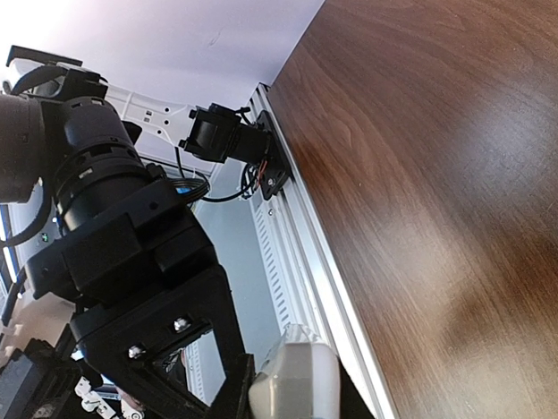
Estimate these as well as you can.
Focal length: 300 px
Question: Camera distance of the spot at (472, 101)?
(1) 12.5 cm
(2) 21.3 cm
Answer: 2

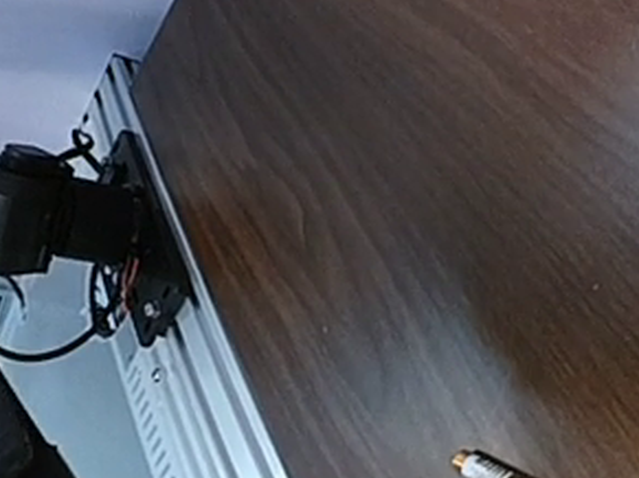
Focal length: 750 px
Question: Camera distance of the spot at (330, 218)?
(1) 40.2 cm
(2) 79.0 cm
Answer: 1

